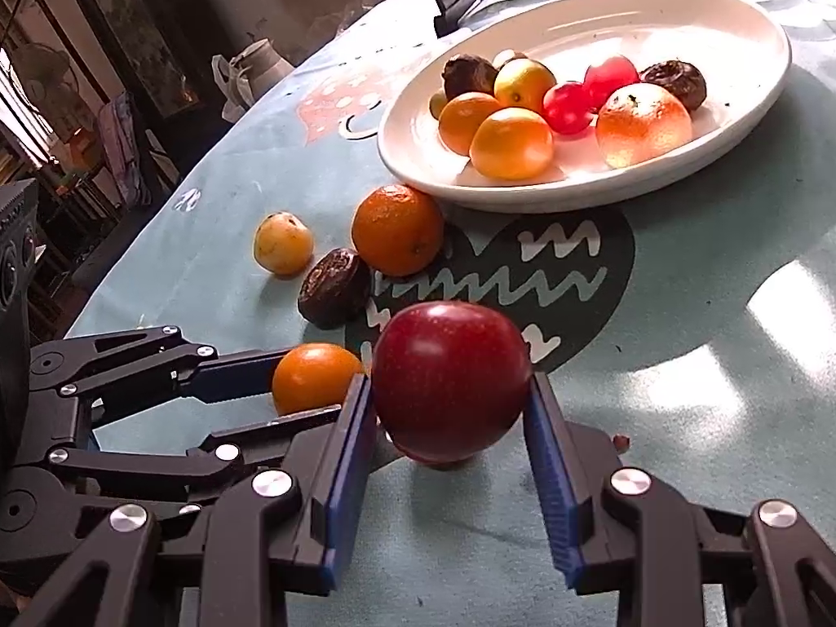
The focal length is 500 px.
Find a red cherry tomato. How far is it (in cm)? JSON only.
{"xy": [566, 106], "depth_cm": 25.5}
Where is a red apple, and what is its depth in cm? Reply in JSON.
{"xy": [453, 371], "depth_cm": 10.4}
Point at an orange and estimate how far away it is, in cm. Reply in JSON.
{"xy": [399, 224], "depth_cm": 23.6}
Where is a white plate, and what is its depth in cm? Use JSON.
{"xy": [711, 28], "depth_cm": 28.3}
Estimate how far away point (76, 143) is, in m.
2.279
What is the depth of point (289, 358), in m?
0.179
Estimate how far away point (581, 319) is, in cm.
19.4
